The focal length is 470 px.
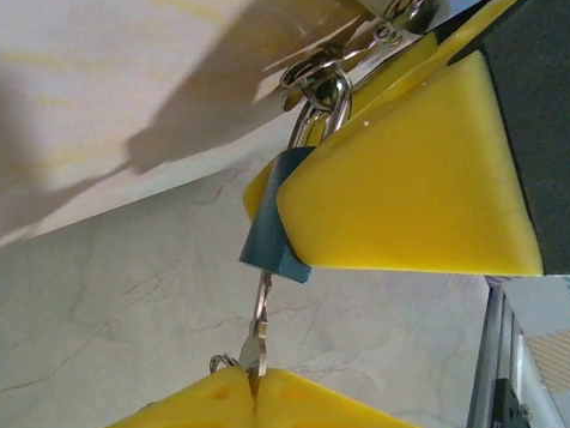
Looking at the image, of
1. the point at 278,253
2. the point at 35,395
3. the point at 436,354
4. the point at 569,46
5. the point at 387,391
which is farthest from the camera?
the point at 436,354

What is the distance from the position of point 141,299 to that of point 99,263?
0.063ft

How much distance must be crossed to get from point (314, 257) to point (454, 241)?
26 millimetres

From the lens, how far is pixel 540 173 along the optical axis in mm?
72

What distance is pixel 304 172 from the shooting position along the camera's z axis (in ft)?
0.286

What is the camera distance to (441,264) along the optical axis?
0.080 m

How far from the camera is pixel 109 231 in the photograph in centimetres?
15.5

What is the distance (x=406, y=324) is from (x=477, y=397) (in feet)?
0.441

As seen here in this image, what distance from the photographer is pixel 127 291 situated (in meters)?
0.153

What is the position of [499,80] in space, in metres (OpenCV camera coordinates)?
(0.031, -0.019, 0.070)

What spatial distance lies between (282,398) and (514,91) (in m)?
0.059

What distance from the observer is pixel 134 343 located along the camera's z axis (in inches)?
5.83

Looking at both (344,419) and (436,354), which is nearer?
(344,419)

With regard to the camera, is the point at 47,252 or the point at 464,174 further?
the point at 47,252

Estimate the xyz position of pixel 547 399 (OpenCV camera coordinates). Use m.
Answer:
(0.353, 0.250, 0.652)

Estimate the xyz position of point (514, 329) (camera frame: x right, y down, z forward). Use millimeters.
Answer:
(307, 155, 649)

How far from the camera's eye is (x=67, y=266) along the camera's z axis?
0.138 m

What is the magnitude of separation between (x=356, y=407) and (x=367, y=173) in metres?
0.038

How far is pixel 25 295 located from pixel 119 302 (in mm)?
31

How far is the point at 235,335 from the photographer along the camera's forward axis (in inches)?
7.45

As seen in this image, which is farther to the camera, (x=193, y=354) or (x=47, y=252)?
(x=193, y=354)

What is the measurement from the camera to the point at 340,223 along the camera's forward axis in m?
0.086

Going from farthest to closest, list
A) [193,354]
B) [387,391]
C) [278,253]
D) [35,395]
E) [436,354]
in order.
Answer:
[436,354] → [387,391] → [193,354] → [35,395] → [278,253]
